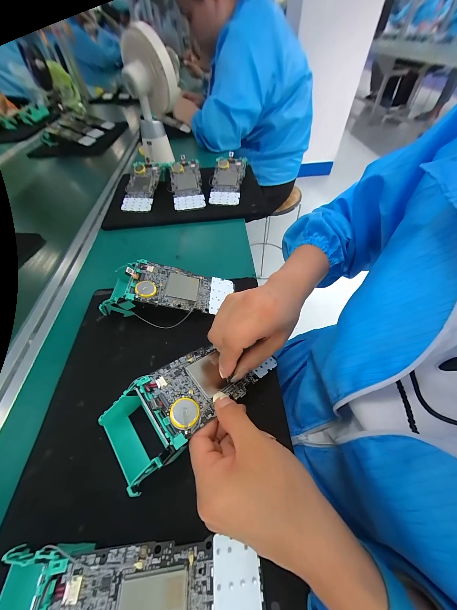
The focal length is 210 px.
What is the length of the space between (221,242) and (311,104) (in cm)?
77.0

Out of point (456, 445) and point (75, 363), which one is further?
point (75, 363)

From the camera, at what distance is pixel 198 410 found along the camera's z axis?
184 mm

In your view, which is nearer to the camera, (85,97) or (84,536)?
(84,536)

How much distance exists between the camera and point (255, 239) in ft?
5.17

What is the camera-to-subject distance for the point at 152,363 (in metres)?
0.25

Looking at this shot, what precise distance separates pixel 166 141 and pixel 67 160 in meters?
0.54

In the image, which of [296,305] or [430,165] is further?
[296,305]

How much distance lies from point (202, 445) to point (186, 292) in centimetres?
32.7

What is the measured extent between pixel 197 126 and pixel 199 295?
2.134ft

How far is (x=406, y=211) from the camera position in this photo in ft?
0.66

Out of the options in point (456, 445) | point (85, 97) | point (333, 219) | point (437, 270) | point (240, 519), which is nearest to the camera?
point (456, 445)

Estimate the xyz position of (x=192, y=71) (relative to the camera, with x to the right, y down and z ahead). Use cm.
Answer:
(-26.6, -174.0, 158.8)

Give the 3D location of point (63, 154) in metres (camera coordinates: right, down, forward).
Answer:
(-0.625, -0.570, 0.806)

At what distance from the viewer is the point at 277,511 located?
0.411ft

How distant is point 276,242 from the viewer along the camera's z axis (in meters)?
1.62

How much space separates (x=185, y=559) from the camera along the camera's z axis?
0.475 ft

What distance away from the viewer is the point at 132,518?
0.537 ft

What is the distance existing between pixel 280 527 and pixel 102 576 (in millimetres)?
115

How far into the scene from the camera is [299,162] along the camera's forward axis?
0.91m

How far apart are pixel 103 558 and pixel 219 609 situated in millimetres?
82

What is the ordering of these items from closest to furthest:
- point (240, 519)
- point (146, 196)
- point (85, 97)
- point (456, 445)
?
point (456, 445) → point (240, 519) → point (146, 196) → point (85, 97)

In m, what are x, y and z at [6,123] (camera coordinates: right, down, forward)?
(-0.953, -0.781, 0.917)
